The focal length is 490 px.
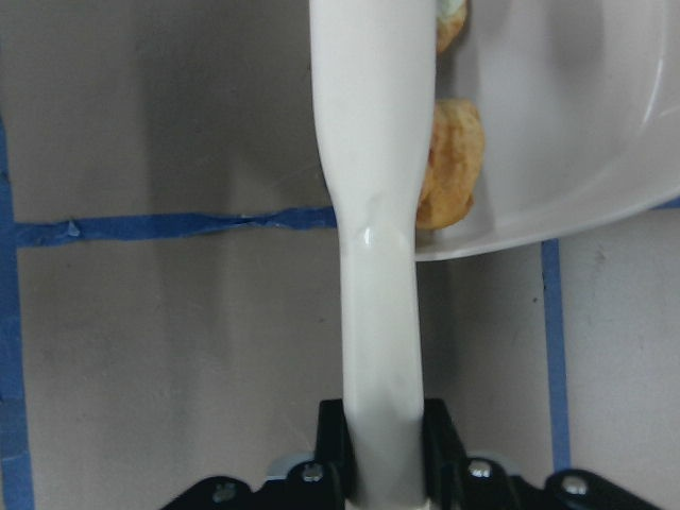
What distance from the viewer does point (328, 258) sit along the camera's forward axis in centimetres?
21.6

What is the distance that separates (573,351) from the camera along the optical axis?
0.802 feet

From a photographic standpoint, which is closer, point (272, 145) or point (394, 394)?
point (394, 394)

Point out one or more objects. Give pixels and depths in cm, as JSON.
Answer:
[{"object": "golden bread chunk", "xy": [448, 160], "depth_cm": 20.1}, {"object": "paler chunk", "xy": [454, 19], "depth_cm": 20.8}]

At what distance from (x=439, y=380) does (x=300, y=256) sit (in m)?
0.087

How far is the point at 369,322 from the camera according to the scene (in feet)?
0.480

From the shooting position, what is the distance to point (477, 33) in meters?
0.227

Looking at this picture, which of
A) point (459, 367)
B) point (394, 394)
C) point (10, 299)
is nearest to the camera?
point (394, 394)

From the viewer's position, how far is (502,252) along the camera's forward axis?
0.236m

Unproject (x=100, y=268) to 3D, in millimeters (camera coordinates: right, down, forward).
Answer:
(-96, 4, 195)

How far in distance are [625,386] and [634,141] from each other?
4.85 inches

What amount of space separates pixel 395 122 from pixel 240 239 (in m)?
0.089

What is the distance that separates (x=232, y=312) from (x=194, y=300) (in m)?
0.016

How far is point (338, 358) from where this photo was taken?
0.713ft

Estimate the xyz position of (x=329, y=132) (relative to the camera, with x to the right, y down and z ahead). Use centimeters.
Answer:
(-0.4, -4.0, 15.7)

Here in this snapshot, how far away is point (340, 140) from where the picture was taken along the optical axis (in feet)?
0.506

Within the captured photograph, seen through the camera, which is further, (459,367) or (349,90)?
(459,367)

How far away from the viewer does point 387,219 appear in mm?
150
